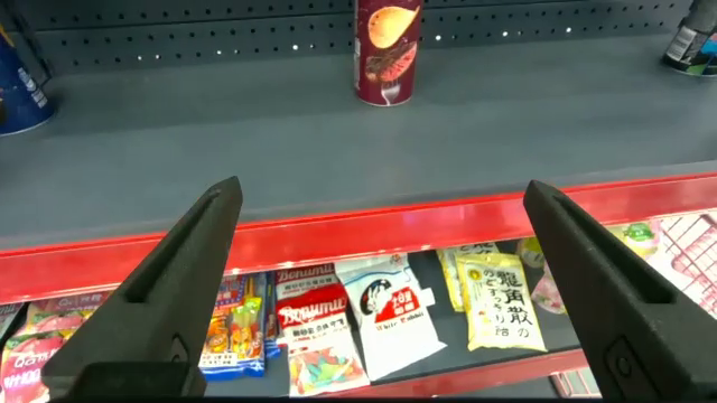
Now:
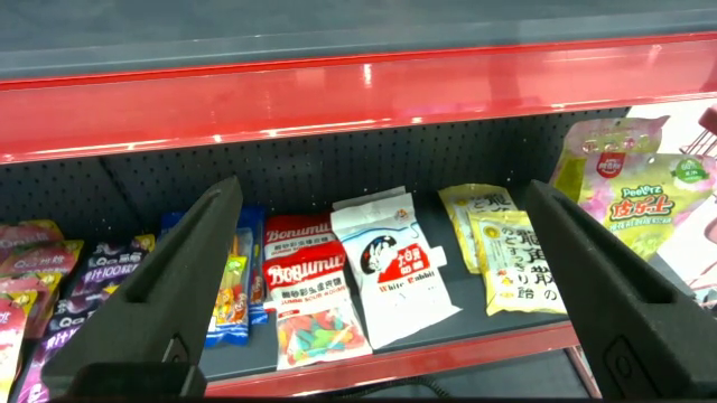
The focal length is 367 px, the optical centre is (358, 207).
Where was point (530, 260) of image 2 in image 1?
[507, 300]
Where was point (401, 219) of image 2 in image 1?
[396, 264]
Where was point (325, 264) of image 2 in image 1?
[330, 306]
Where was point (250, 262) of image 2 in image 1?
[264, 302]
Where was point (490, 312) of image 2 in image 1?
[471, 348]
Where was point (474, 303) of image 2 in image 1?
[458, 340]
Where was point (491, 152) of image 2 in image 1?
hidden
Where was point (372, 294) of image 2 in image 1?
[370, 332]
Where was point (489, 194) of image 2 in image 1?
hidden
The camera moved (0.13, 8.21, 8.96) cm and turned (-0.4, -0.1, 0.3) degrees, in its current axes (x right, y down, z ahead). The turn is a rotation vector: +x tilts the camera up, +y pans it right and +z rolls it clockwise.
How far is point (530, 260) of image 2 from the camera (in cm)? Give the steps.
Same point in image 1: (507, 300)
Lens distortion: small
Without the rotation = (507, 300) rotated by (0.4, 0.1, -0.3) degrees = (508, 297)
Shift in y = 297 - 260 = 37 px
Pixels from centre = 297 - 207 = 90 px
Depth = (focal length * move down - pixels from centre * move ahead) / shift = (367 * 8.21 - 90 * 8.96) / 37 = (3013.07 - 806.4) / 37 = 2206.67 / 37 = 59.6 cm
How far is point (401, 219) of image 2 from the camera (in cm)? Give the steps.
Same point in image 1: (396, 264)
Lens distortion: small
Without the rotation = (396, 264) rotated by (0.4, 0.1, -0.3) degrees = (397, 261)
Shift in y = 261 - 219 = 42 px
Pixels from centre = 261 - 207 = 54 px
Depth = (focal length * move down - pixels from centre * move ahead) / shift = (367 * 8.21 - 54 * 8.96) / 42 = (3013.07 - 483.84) / 42 = 2529.23 / 42 = 60.2 cm
